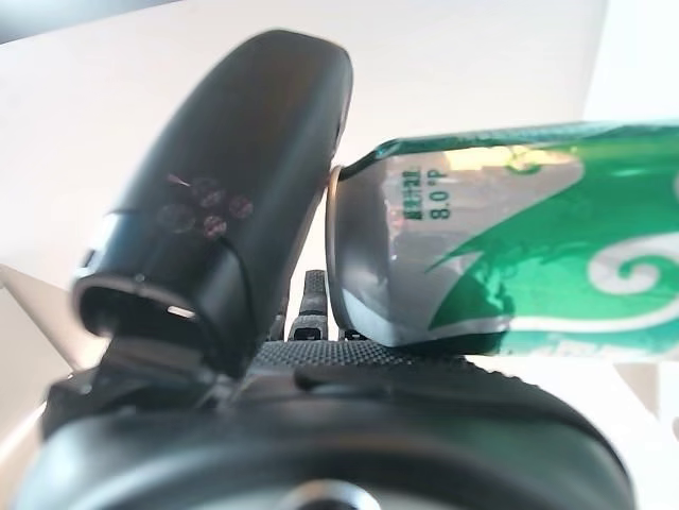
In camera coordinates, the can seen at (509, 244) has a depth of 6.9cm.
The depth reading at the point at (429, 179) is 7.5cm.
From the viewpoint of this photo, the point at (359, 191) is 8.1cm away.
